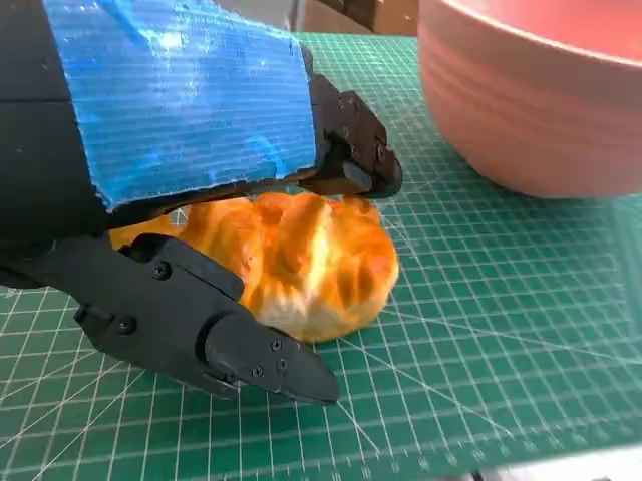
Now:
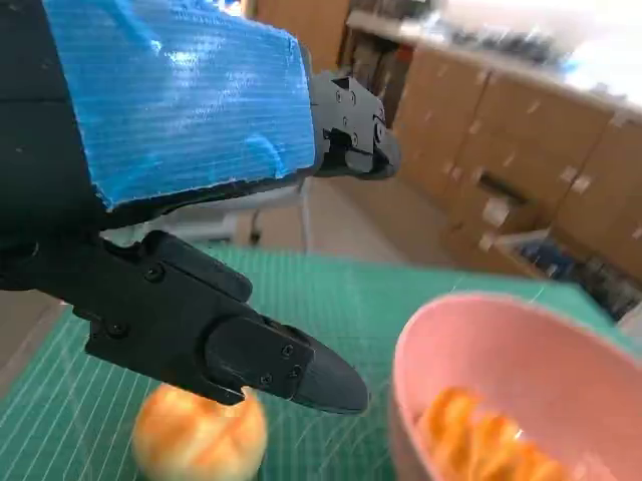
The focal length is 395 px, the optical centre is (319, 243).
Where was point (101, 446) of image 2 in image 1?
hidden
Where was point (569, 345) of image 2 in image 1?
[618, 15]
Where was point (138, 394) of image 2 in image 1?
hidden
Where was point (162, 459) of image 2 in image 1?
hidden
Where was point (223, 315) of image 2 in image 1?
on the gripper
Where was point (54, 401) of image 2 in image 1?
hidden
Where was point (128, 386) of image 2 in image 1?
hidden
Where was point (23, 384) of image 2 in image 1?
hidden
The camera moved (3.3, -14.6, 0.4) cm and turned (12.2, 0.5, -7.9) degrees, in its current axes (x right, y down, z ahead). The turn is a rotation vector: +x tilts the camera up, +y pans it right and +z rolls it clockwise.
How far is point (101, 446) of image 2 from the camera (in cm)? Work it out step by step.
Same point in image 1: hidden, so can't triangulate
Depth ≈ 23.4 cm
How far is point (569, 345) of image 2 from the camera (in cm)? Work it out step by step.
Same point in image 1: (618, 15)
Lens distortion: small
Without the rotation = (618, 15) rotated by (-12.2, -0.5, 7.9) degrees = (609, 155)
Shift in y = 155 - 345 = -190 px
Pixels from centre = 155 - 243 = -88 px
Depth = (focal length · move down - pixels from centre · move ahead) / shift = (395 · (-14.6) - (-88) · 0.4) / (-190) = (-5767 - (-35.2)) / (-190) = -5731.8 / (-190) = 30.2 cm
